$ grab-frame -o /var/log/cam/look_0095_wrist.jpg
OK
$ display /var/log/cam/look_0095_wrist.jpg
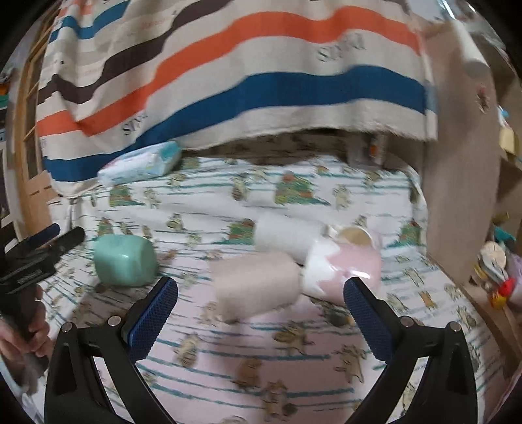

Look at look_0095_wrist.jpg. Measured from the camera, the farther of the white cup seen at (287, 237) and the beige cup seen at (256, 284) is the white cup.
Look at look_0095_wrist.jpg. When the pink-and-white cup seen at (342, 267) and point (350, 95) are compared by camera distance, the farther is point (350, 95).
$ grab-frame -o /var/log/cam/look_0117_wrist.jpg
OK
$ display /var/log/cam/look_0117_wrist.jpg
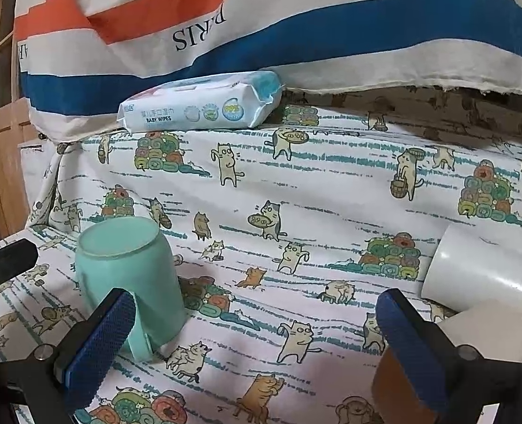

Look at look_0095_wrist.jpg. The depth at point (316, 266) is 0.22 meters.
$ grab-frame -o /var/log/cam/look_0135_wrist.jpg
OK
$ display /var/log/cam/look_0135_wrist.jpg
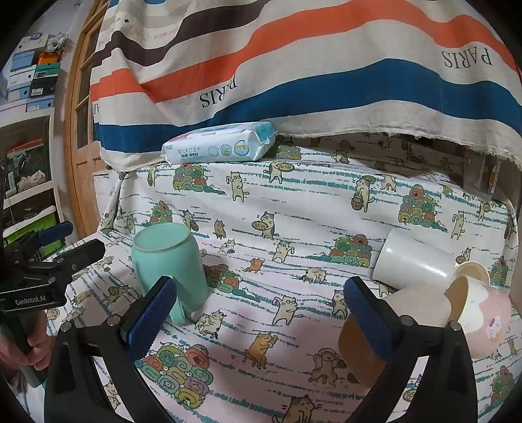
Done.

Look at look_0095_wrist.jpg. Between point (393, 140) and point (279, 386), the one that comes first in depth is point (279, 386).
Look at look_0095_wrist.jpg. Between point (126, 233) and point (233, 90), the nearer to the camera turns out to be point (233, 90).
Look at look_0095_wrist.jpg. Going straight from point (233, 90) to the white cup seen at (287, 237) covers 0.29 meters.
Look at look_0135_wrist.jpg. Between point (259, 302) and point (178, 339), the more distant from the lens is point (259, 302).
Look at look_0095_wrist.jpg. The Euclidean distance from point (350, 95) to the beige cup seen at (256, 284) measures 0.34 meters.
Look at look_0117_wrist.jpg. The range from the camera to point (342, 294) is 0.28 meters.
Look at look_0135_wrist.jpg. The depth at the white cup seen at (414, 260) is 0.19 meters.
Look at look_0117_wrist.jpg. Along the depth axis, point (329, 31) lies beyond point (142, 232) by 0.07 meters.
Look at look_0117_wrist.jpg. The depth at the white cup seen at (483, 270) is 0.20 meters.
